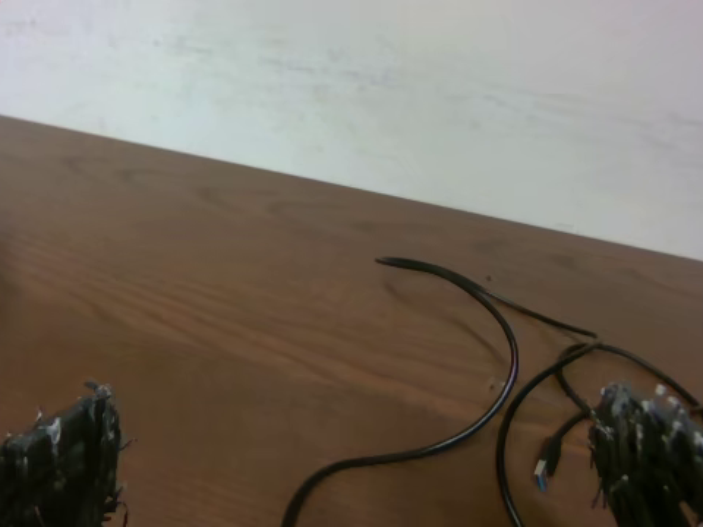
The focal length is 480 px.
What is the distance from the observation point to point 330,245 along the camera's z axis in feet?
1.603

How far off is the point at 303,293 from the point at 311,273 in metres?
0.033

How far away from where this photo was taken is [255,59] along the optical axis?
57.8cm

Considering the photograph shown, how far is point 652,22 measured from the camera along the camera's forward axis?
1.519ft

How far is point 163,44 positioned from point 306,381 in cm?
49.9

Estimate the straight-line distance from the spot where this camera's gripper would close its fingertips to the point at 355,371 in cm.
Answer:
25.0

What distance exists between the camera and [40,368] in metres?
0.308

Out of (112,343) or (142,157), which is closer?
(112,343)

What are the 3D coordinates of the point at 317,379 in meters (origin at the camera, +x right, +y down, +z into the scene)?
(-0.024, 0.081, 0.330)

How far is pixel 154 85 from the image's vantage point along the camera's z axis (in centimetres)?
62.8

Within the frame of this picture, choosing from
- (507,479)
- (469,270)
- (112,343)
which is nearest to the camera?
(507,479)

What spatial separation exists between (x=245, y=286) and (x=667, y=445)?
1.209 ft

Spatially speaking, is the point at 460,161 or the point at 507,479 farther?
the point at 460,161

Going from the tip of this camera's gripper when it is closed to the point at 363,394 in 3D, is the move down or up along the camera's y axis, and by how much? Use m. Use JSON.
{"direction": "down", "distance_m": 0.054}

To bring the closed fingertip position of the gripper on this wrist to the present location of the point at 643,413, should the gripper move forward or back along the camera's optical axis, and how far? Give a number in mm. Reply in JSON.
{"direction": "back", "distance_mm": 17}

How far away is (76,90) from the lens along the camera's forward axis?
0.663 m

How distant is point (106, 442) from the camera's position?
0.303 feet

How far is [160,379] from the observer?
31.3cm

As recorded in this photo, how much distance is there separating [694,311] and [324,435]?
0.397m

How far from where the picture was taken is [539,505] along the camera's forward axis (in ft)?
0.879

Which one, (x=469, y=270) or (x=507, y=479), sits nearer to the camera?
(x=507, y=479)

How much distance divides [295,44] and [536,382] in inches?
17.78

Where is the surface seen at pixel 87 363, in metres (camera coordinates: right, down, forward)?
(-0.178, 0.068, 0.316)

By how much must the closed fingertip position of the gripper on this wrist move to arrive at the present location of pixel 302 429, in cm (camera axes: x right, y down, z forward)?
(-2.9, 6.8, 19.8)

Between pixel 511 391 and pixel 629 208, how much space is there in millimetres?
328

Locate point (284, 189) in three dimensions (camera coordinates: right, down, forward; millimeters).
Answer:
(-84, -93, 594)

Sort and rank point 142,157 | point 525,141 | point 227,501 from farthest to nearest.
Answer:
1. point 142,157
2. point 525,141
3. point 227,501
